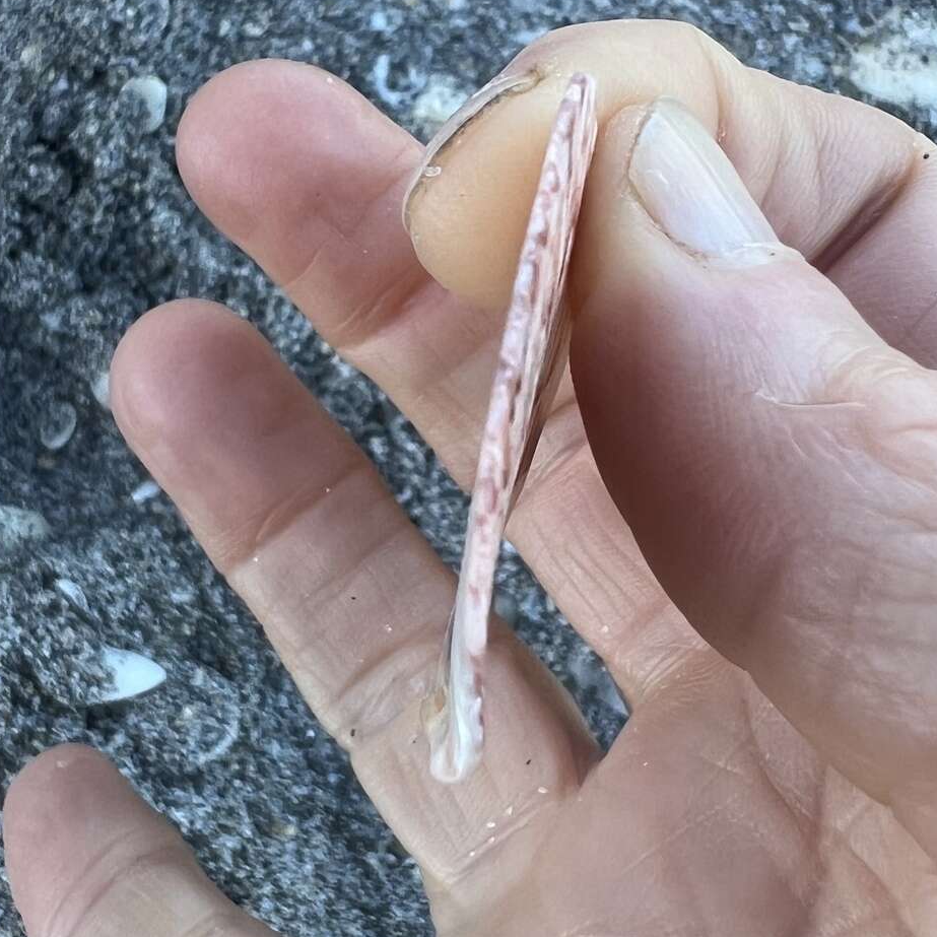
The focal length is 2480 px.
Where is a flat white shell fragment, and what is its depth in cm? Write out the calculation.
Position in the image: (514, 417)
Edge pixels: (439, 779), (582, 80)
Span in the image = √((582 - 439)² + (779 - 80)²) = 713 px
Physical span ≈ 6.2 cm
Distance = focal length · physical span / span in the image = 2480 · 6.2 / 713 = 21.6 cm
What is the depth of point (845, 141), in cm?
28.6
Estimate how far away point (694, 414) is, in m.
0.239
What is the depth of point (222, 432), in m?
0.293
